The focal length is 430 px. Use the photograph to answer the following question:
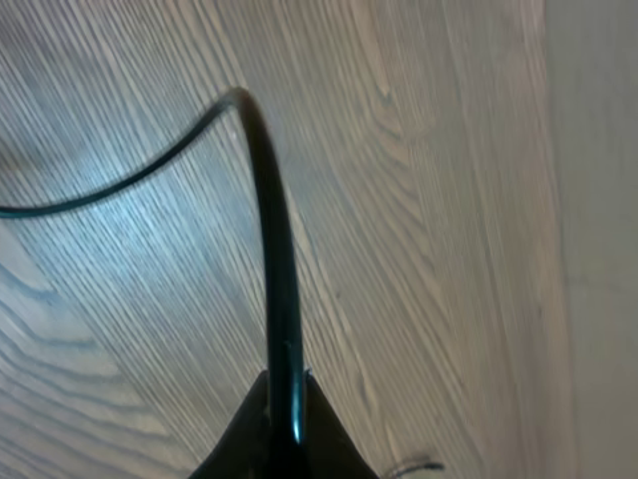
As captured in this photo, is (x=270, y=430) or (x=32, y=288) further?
(x=32, y=288)

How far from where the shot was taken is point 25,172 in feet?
0.69

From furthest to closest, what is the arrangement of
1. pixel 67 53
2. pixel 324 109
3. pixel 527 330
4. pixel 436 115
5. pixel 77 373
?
pixel 527 330
pixel 436 115
pixel 324 109
pixel 77 373
pixel 67 53

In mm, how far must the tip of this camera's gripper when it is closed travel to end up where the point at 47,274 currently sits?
193

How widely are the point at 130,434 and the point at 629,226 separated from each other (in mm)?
595

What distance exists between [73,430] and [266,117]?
231mm

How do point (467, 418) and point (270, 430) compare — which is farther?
point (467, 418)

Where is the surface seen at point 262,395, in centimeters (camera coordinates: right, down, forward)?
(-1.1, 2.9, 7.9)

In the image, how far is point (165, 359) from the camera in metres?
0.28

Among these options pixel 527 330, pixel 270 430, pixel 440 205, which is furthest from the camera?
pixel 527 330

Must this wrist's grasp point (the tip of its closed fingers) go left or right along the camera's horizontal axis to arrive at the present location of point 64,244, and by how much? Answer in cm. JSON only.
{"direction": "left", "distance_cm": 13.3}

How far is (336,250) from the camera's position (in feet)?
1.17

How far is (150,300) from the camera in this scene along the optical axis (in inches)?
10.44

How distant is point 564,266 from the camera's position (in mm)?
644

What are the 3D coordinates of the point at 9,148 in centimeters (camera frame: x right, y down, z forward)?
(-15.4, -4.5, 20.4)

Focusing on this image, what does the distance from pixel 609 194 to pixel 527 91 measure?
176 mm

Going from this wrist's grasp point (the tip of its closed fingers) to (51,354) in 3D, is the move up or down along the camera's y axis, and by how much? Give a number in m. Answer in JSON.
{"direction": "down", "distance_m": 0.031}

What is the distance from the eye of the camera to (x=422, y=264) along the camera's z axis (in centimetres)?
43.0

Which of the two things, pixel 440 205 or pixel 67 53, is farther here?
pixel 440 205

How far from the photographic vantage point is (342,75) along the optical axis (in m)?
0.33

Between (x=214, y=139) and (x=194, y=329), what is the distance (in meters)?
0.13

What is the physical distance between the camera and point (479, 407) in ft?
1.86

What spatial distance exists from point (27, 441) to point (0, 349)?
0.06m

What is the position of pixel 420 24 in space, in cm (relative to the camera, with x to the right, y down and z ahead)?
(8.5, -18.0, 36.6)

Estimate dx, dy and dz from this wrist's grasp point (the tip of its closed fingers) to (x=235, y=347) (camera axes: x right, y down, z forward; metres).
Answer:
(-0.054, 0.045, 0.218)

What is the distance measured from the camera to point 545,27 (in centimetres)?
48.6

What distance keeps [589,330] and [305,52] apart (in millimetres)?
634
